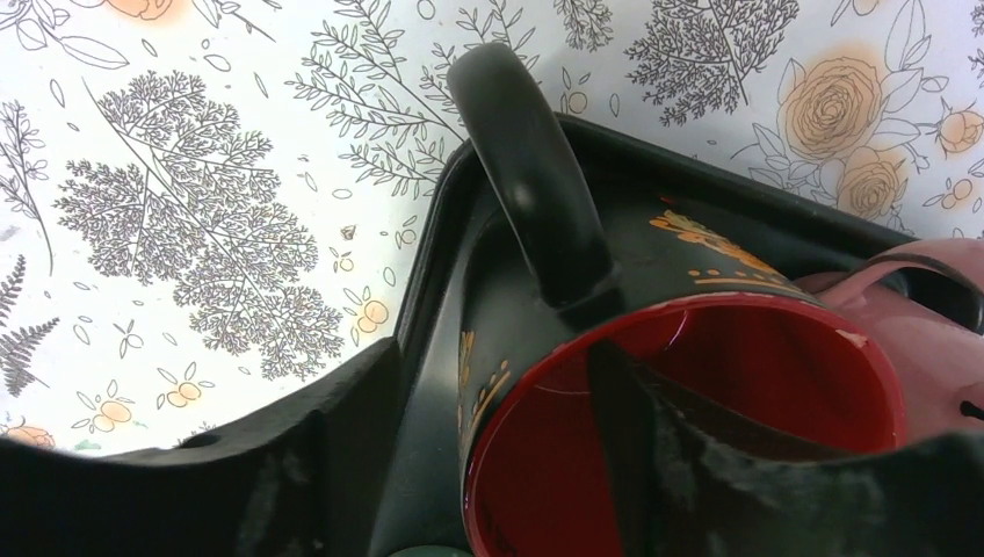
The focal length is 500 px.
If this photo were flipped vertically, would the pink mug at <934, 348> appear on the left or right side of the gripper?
right
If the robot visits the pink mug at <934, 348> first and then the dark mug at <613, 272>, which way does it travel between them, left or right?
left
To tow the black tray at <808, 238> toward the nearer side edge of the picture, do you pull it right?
yes
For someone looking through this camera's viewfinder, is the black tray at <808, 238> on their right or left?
right
